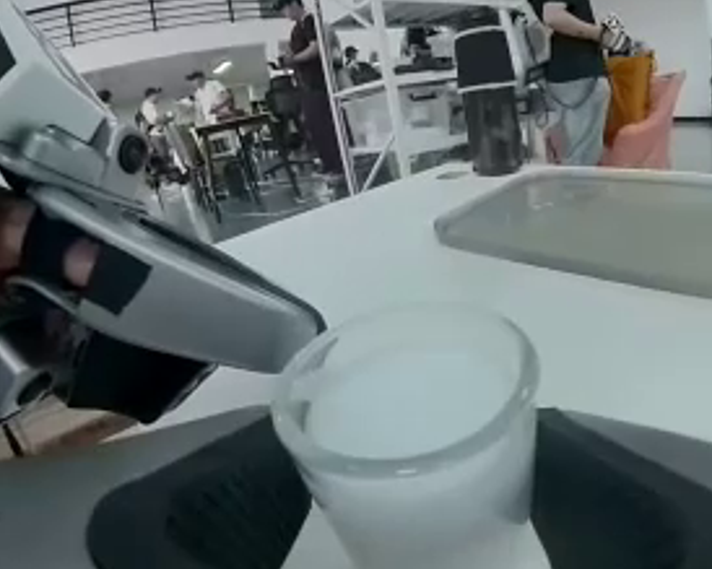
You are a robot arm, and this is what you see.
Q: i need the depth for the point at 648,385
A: I'd say 6.2 inches.
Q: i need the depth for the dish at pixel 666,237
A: I'd say 10.3 inches.
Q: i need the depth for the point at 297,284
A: I'd say 14.5 inches.
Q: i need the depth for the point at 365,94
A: I'd say 84.2 inches.
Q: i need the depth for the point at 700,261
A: I'd say 8.6 inches.
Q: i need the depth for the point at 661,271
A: I'd say 8.7 inches.
